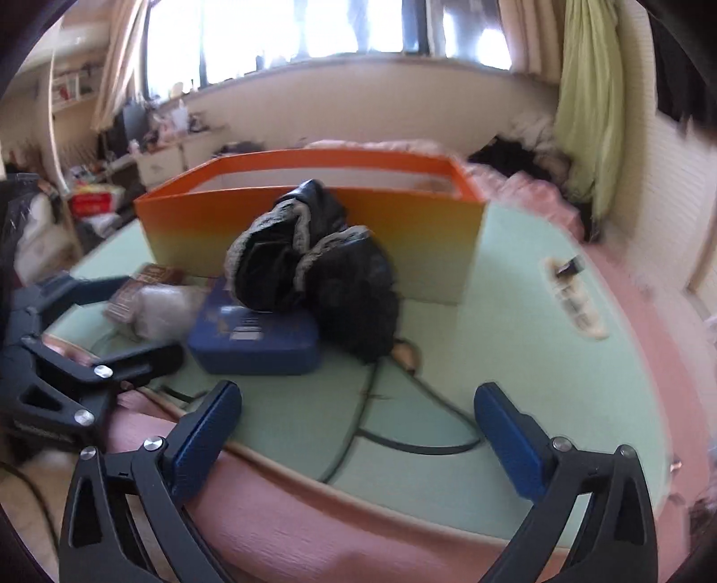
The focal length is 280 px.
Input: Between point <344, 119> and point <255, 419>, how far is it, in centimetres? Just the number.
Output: 143.7
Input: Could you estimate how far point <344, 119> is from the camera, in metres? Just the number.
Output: 1.158
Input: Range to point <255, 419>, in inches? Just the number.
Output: 4.3
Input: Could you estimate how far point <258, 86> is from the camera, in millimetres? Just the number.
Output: 1079
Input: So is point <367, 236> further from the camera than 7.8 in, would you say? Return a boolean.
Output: False
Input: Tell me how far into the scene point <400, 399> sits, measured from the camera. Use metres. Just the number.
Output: 0.118
